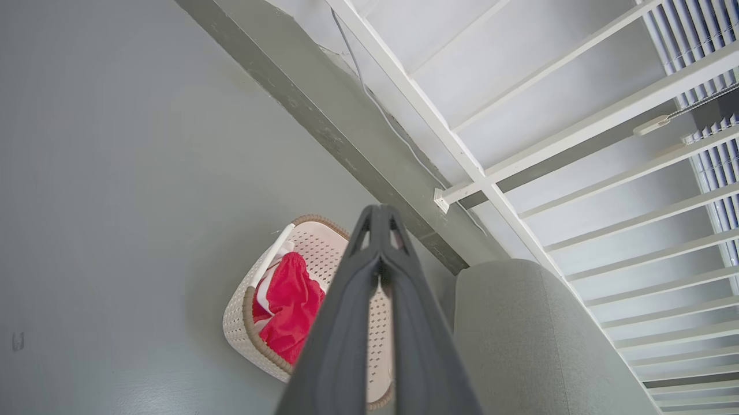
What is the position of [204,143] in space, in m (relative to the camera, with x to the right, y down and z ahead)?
(-0.318, -0.106, 0.543)

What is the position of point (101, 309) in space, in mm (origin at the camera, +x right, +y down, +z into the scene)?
(-339, 142, 343)

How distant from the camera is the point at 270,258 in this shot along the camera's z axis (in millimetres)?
360

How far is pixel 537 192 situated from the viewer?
1.08m

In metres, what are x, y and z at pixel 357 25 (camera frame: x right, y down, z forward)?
(-0.027, -0.429, 0.695)

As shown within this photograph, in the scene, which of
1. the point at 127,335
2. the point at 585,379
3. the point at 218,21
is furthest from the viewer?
the point at 218,21

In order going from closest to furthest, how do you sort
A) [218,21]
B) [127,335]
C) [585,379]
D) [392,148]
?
[127,335]
[585,379]
[218,21]
[392,148]

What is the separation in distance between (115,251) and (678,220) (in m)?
1.44

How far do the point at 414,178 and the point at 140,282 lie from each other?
0.75m

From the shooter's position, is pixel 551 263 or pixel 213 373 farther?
pixel 551 263

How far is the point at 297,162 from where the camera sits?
0.69m

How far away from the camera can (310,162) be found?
2.384 feet

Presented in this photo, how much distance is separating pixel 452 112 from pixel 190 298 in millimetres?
828

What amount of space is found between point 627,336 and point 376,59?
1535mm

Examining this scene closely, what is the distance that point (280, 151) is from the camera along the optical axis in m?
0.67

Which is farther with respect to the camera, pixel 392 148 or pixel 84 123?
pixel 392 148

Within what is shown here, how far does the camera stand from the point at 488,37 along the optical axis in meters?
0.84

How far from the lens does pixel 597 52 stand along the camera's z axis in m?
0.80

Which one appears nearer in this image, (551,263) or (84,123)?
(84,123)

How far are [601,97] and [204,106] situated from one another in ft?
3.72

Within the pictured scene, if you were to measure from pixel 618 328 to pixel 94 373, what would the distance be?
1.67 meters

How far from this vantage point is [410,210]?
2.806ft

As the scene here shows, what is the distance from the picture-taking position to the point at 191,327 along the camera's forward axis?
40.4 cm
